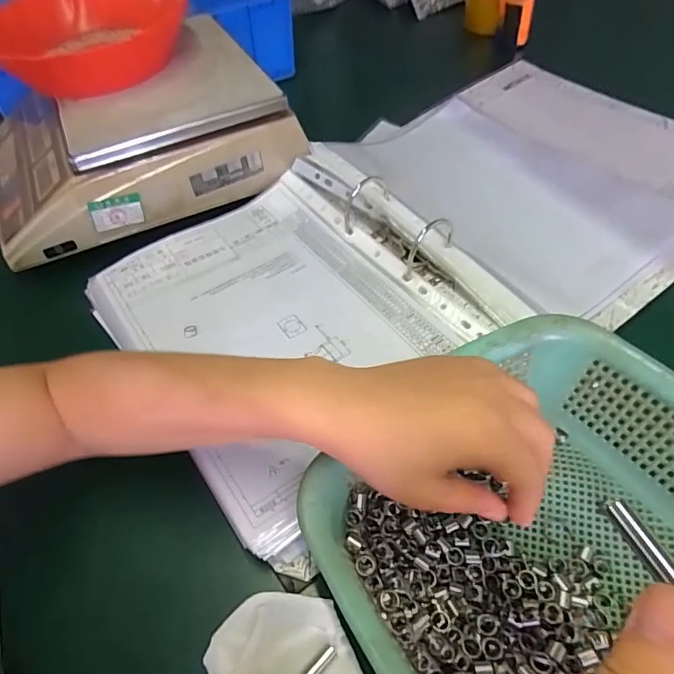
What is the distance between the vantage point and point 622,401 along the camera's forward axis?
316mm

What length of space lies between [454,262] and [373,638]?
1.018 feet

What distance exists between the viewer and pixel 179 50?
52.8 cm

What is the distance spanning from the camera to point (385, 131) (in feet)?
1.990

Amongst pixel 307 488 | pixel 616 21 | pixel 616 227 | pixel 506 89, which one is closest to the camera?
pixel 307 488

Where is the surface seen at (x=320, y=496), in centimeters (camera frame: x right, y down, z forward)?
(-1.0, 8.8, 26.6)

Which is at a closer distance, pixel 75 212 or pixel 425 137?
pixel 75 212

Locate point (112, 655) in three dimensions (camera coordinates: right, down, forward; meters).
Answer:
(-0.149, 0.211, 0.307)

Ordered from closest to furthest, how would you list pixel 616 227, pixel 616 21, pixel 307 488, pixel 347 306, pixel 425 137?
pixel 307 488, pixel 347 306, pixel 616 227, pixel 425 137, pixel 616 21

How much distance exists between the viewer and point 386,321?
0.415 meters

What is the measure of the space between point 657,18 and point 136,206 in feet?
3.840

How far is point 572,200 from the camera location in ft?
1.710

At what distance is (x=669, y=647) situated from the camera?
0.132 meters

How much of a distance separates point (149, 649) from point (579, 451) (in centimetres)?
31.8

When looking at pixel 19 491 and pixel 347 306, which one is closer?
pixel 19 491

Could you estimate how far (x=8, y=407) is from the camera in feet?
0.868

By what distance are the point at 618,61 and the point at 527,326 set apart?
3.826 feet

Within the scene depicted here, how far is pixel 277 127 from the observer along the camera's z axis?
1.591 feet

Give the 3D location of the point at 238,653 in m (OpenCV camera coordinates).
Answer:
(-0.057, 0.182, 0.272)

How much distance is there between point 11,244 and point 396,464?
15.97 inches

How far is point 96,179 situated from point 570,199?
45.6cm

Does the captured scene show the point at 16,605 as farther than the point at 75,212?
No

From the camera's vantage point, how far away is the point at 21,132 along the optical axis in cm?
56.0
